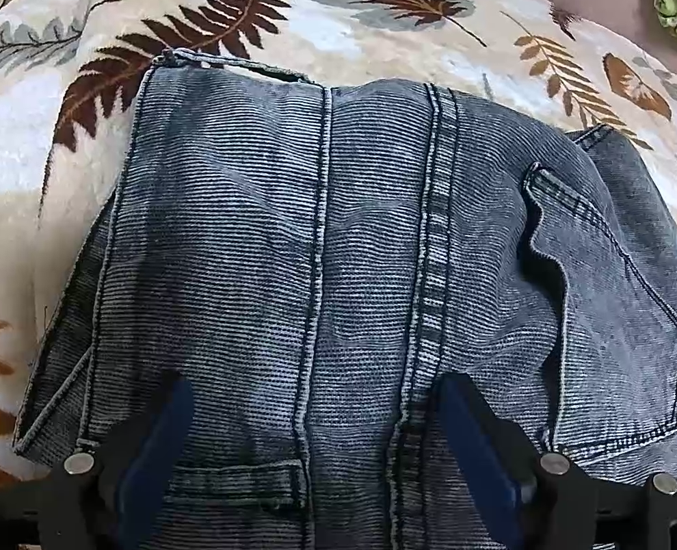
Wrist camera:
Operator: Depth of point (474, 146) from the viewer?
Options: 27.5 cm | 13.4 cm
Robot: 13.4 cm
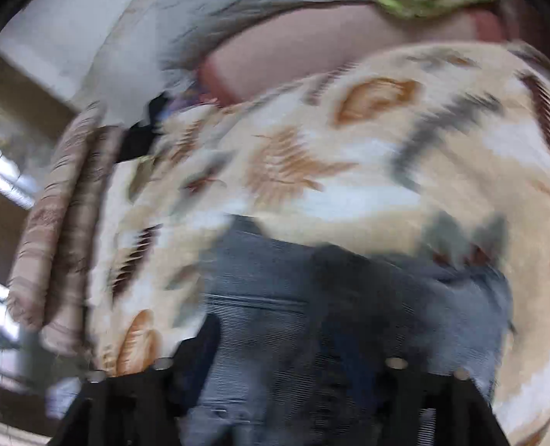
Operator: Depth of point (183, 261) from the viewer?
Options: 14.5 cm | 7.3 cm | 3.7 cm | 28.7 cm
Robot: 28.7 cm
